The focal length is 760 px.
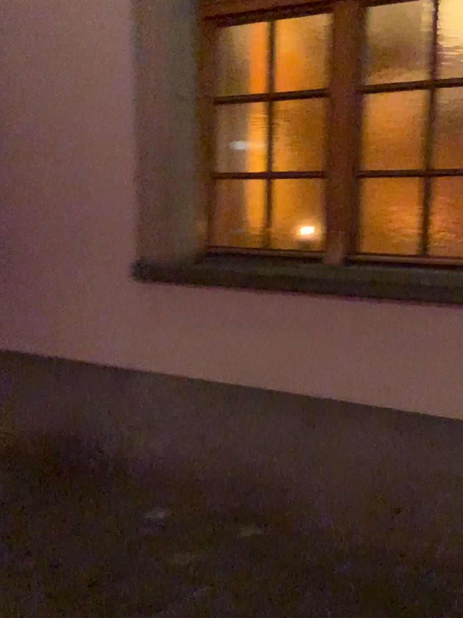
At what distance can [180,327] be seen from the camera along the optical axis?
3.26 meters

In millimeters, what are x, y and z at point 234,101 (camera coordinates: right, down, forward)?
(14, -889, 3260)

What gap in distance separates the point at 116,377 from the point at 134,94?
1237 millimetres

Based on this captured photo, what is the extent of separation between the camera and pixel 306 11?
3.07 metres

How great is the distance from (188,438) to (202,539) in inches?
17.6

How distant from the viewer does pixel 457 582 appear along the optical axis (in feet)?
8.31

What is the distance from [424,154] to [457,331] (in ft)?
2.16

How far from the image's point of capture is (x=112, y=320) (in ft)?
11.3

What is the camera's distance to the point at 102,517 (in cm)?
321

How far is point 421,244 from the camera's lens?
9.15 ft

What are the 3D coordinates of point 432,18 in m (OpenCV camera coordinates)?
(0.74, -1.07, 2.77)

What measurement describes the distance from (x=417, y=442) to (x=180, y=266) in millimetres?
1230

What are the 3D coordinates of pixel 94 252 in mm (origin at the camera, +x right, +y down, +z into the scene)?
(-622, -260, 3505)

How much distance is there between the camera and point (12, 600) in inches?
101

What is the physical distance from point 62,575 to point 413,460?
1312 mm

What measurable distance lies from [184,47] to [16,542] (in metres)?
2.14

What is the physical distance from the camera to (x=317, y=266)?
2.96m

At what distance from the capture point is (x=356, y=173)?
113 inches
